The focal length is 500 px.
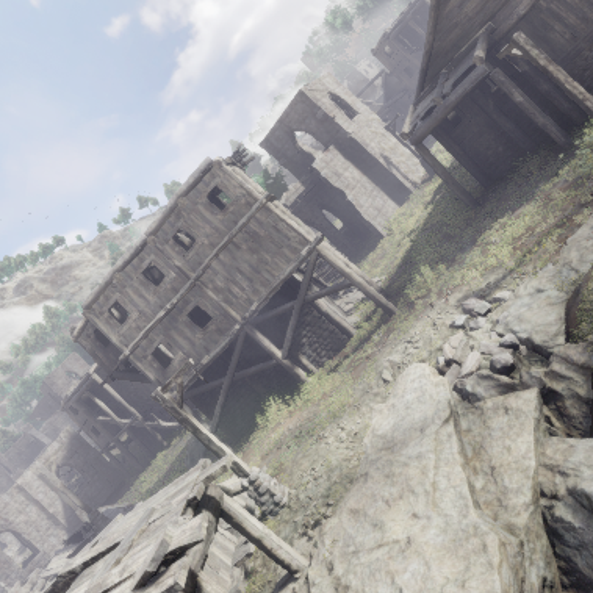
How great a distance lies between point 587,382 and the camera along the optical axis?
10.9 metres

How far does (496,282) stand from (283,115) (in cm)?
2667

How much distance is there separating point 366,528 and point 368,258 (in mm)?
24468

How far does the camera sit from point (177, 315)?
22.0m

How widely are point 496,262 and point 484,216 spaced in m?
5.18

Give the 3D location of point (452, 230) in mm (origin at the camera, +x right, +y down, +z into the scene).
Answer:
(7004, -3062, 22772)

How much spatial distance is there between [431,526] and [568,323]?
6155mm

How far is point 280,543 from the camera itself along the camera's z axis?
11.2 m

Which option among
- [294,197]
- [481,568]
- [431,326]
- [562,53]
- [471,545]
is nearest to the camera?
[481,568]

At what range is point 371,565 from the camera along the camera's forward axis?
376 inches

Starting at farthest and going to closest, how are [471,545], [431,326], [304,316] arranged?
[304,316]
[431,326]
[471,545]

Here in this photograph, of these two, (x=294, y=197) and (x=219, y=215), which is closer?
(x=219, y=215)

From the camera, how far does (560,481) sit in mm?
9383

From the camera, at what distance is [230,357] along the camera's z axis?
24358 mm

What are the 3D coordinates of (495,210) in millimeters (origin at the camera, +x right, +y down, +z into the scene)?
(8007, -3577, 20474)

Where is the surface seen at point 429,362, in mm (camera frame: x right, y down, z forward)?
(3974, 1897, 15637)

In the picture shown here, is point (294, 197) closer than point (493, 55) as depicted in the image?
No

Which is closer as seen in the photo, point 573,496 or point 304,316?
point 573,496

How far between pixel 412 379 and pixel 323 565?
19.7 feet

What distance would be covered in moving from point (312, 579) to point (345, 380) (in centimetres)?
999

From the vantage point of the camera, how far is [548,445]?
10229mm

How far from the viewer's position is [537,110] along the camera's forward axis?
729 inches

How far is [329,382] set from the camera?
21171 mm
